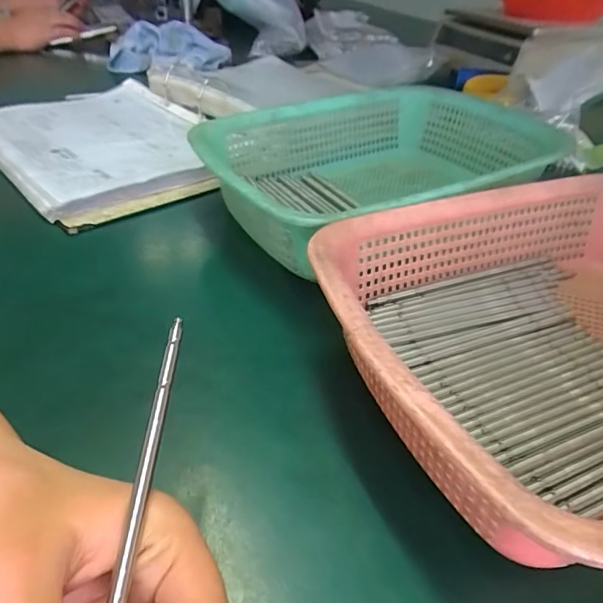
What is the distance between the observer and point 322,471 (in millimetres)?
245

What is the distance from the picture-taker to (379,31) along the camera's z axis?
3.151 feet

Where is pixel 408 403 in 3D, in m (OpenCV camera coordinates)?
(0.041, 0.039, 0.182)

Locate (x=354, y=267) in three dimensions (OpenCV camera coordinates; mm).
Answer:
(34, -22, 301)

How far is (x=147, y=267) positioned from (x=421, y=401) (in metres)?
0.279

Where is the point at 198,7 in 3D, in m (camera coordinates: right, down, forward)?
(-0.266, -0.761, 1.220)

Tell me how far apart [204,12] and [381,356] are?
128.7 centimetres

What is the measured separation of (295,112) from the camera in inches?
18.60

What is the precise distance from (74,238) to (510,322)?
35.6cm

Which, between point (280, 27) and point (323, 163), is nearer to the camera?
point (323, 163)

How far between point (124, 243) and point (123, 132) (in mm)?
223

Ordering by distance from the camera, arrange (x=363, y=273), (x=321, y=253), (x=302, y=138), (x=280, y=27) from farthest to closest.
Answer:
(x=280, y=27) > (x=302, y=138) > (x=363, y=273) > (x=321, y=253)

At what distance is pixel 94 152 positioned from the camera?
1.693ft

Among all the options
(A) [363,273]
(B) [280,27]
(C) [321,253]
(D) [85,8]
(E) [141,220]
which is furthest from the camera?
(D) [85,8]

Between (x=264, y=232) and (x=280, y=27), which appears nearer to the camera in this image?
(x=264, y=232)

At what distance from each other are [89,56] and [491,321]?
0.964 meters

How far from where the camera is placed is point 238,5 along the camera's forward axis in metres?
0.907

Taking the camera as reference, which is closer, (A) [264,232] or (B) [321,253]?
(B) [321,253]

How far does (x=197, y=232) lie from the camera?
0.435 meters

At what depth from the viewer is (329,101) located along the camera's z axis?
0.491 metres

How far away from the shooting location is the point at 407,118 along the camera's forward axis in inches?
20.74

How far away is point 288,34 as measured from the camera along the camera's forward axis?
95.4 cm

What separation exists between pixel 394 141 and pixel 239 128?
18.6 cm
